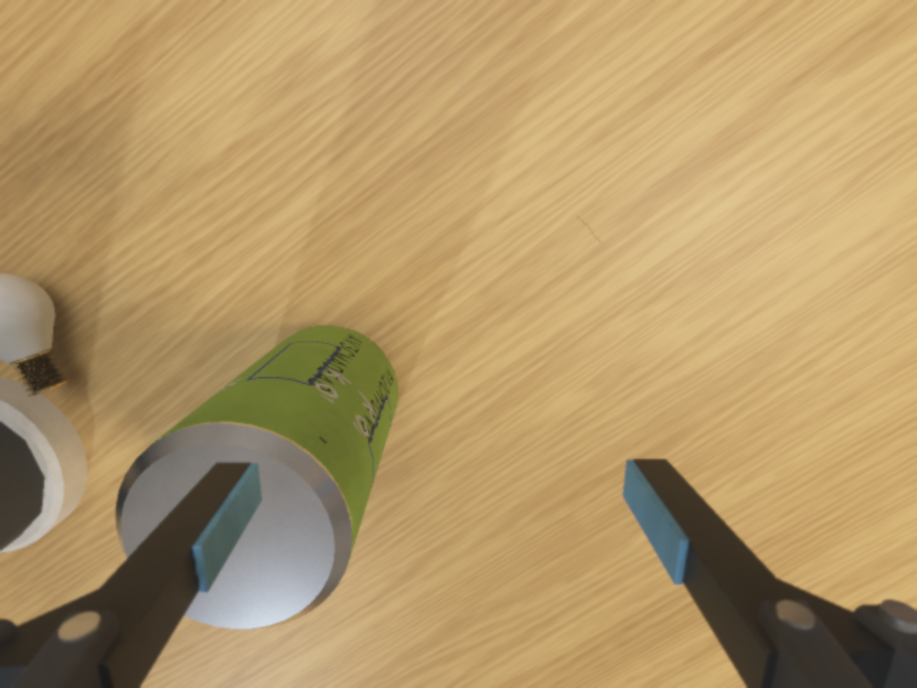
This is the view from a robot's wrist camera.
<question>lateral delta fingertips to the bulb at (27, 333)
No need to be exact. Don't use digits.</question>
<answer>left seven inches</answer>
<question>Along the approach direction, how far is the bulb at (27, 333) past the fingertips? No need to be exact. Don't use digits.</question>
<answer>five inches</answer>
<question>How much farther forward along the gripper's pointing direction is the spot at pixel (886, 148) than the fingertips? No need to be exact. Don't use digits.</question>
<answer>five inches</answer>
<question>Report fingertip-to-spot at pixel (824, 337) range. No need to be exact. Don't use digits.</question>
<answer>nine inches</answer>
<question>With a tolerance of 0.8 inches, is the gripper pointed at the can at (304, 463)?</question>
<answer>no</answer>
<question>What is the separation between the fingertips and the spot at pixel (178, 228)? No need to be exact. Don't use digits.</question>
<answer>eight inches</answer>
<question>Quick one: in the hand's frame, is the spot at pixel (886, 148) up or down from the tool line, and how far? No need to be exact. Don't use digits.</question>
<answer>up three inches</answer>
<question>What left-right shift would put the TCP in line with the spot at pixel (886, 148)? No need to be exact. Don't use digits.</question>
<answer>right eight inches</answer>
